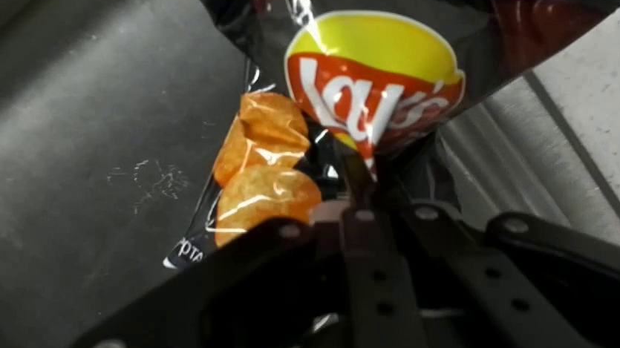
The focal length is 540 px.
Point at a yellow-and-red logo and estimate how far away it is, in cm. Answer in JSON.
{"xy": [375, 76], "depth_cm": 14.4}
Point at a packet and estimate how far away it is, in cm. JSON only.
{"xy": [384, 38], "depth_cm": 14.3}
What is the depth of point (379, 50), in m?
0.143
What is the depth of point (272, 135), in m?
0.166
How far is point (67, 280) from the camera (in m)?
0.443
